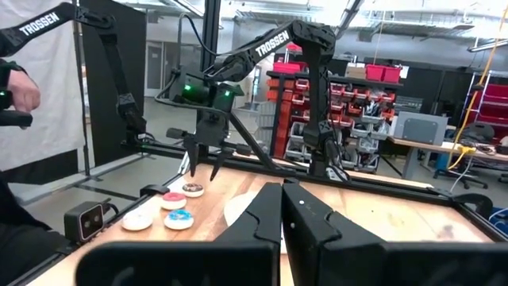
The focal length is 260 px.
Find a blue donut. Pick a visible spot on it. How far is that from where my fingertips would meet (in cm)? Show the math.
Where the fingertips would meet: pixel (279, 188), depth: about 10.9 cm
Blue donut: pixel (178, 214), depth: about 45.9 cm
Forward = object depth - fingertip depth = 45.9 - 10.9 = 35.0 cm
Right of the fingertips: about -14.6 cm
Down from the fingertips: about 10.8 cm
Straight-line distance = sqrt(forward^2 + right^2 + down^2) = sqrt(35.0^2 + (-14.6)^2 + 10.8^2) = 39.4 cm
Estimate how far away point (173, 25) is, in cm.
441.8
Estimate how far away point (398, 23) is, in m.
3.950
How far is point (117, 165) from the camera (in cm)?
273.8
